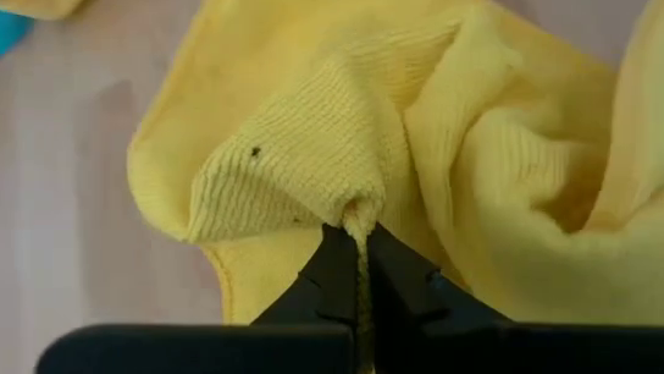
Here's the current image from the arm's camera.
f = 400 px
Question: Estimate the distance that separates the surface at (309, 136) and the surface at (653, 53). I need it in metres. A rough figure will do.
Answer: 0.09 metres

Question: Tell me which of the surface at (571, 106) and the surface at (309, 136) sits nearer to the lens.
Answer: the surface at (309, 136)

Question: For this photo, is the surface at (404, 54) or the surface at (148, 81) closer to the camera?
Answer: the surface at (404, 54)

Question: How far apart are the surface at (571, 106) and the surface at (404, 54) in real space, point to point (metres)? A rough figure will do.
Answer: 0.07 metres

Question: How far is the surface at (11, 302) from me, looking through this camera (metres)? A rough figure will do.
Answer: 0.23 metres

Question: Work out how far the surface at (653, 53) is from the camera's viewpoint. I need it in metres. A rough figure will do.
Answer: 0.11 metres

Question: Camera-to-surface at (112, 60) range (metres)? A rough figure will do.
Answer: 0.24 metres

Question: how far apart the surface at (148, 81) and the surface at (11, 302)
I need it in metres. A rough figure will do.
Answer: 0.16 metres

